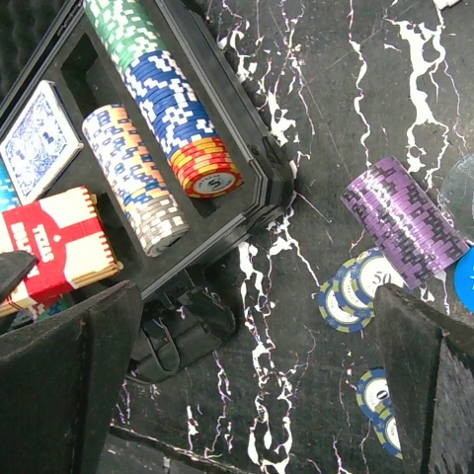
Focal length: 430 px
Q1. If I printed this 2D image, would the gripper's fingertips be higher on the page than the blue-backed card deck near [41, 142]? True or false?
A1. False.

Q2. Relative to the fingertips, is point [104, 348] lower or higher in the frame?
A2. Lower.

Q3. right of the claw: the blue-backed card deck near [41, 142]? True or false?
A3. False.

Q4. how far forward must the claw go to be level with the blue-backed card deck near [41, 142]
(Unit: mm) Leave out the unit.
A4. 201

